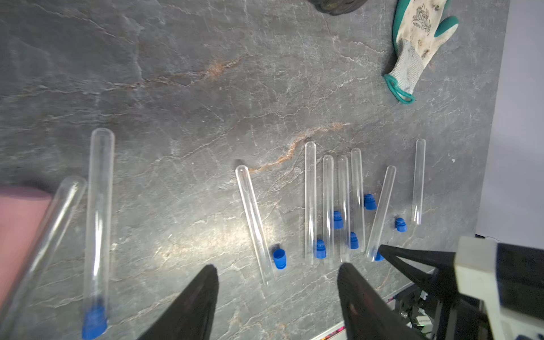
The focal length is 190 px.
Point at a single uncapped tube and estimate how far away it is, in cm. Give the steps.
Location: (254, 223)
Edge pixels: (240, 165), (270, 282)
Size in pixels = sqrt((270 - 240)**2 + (282 - 165)**2) = 121 px
Physical size ~ 14.2 cm
Distance from the camera = focal length * physical size / size in pixels = 190 * 14.2 / 121 = 22.3 cm
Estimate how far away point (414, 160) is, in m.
0.346
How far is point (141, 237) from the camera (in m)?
0.171
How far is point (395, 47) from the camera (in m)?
0.281
